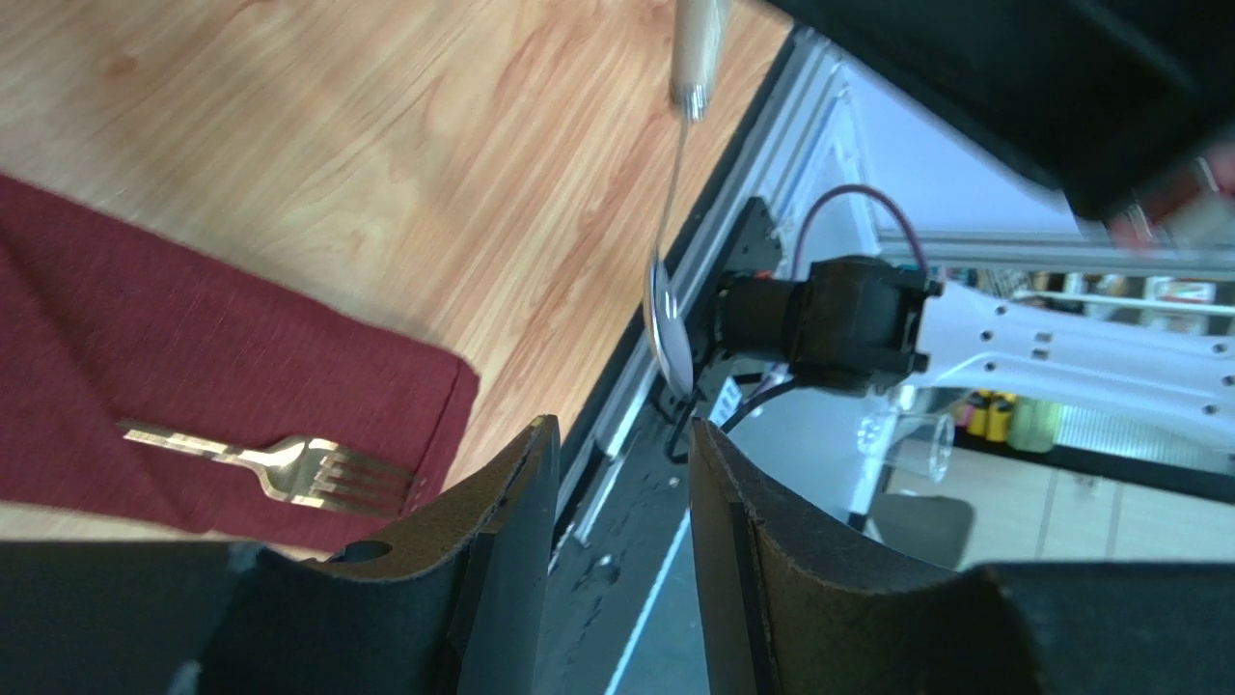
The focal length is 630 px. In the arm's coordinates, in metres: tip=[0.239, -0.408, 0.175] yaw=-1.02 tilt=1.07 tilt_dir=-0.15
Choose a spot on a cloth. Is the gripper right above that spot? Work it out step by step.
Cloth: pixel (156, 339)
Where the gripper would land: (352, 370)
Offset right in the image ≈ -0.060 m
Offset up in the image ≈ 0.017 m
Image right, in the arm's axes = (cos(yaw), sin(yaw)) = (cos(-1.02), sin(-1.02)) = (0.523, -0.852)
Image up, in the arm's axes = (-sin(yaw), cos(yaw)) = (0.852, 0.523)
Move = offset right × image right + offset up × image up = -0.060 × (0.523, -0.852) + 0.017 × (0.852, 0.523) = (-0.017, 0.060) m
Goal = tip + move = (0.239, -0.408) + (-0.017, 0.060) = (0.222, -0.348) m
Distance to move = √((-0.017)² + 0.060²) = 0.062 m
Lined up (within 0.02 m)? 0.062 ≥ 0.02, so no
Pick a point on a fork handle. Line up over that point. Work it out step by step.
Fork handle: pixel (143, 432)
Where the gripper would land: (352, 370)
Offset right in the image ≈ -0.065 m
Offset up in the image ≈ -0.012 m
Image right, in the arm's axes = (cos(yaw), sin(yaw)) = (cos(-1.02), sin(-1.02)) = (0.523, -0.852)
Image up, in the arm's axes = (-sin(yaw), cos(yaw)) = (0.852, 0.523)
Move = offset right × image right + offset up × image up = -0.065 × (0.523, -0.852) + (-0.012) × (0.852, 0.523) = (-0.044, 0.049) m
Goal = tip + move = (0.239, -0.408) + (-0.044, 0.049) = (0.195, -0.359) m
Distance to move = √((-0.044)² + 0.049²) = 0.066 m
Already lined up (within 0.02 m)? 0.066 ≥ 0.02, so no
